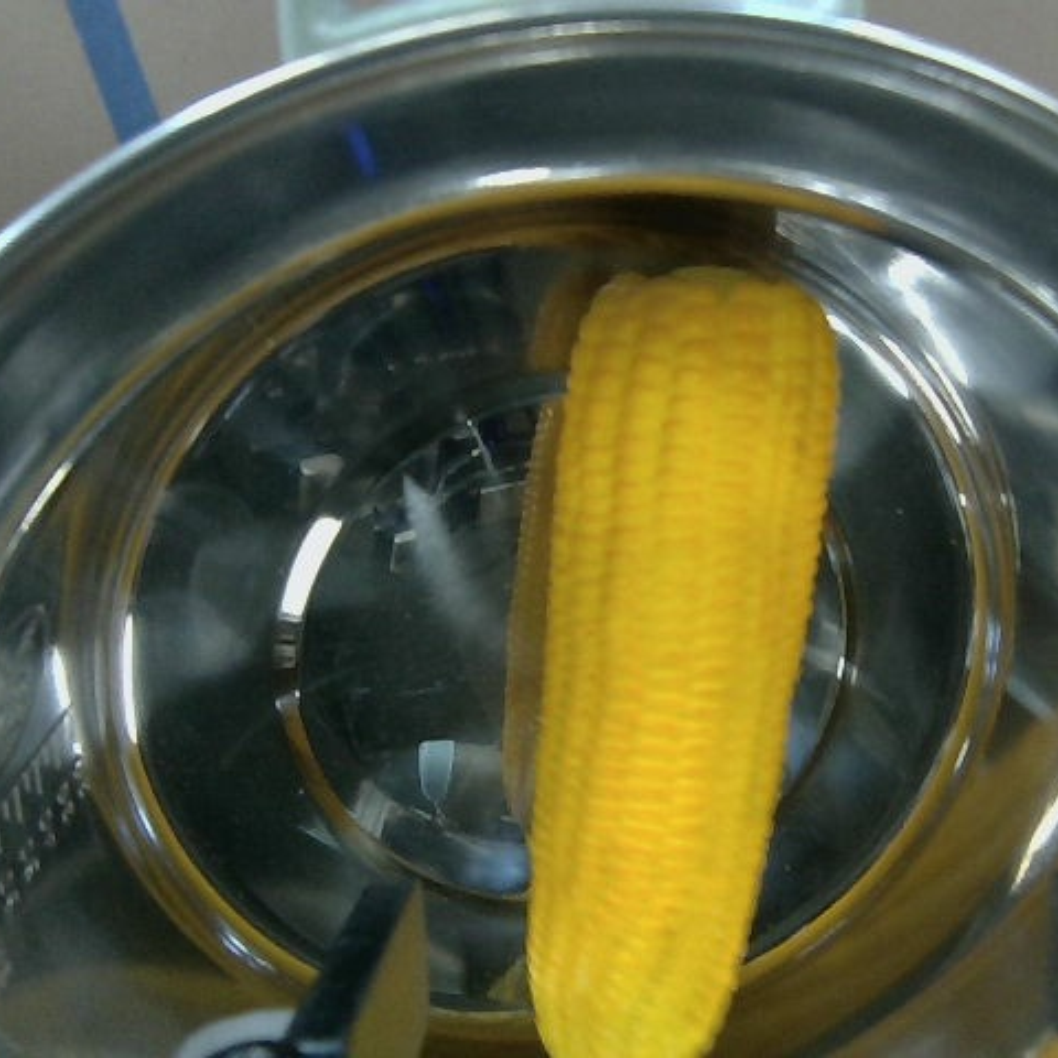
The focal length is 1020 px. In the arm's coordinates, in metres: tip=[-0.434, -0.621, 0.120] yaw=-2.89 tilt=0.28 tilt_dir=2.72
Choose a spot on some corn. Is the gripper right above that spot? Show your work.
Corn: at (688, 501)
Going straight down, the gripper lands at: (703, 851)
Error right in the image ≈ -0.003 m
Error up in the image ≈ 0.062 m
Image right, in the arm's axes = (cos(yaw), sin(yaw)) = (cos(-2.89), sin(-2.89)) = (-0.969, -0.249)
Image up, in the arm's axes = (-sin(yaw), cos(yaw)) = (0.249, -0.969)
Move = error right * image right + error up * image up = -0.003 * (-0.969, -0.249) + 0.062 * (0.249, -0.969) = (0.018, -0.059) m
Goal = tip + move = (-0.434, -0.621) + (0.018, -0.059) = (-0.416, -0.680) m
Length of the move = sqrt(0.018^2 + (-0.059)^2) = 0.062 m
Lined up (within 0.02 m)? 0.062 >= 0.02, so no
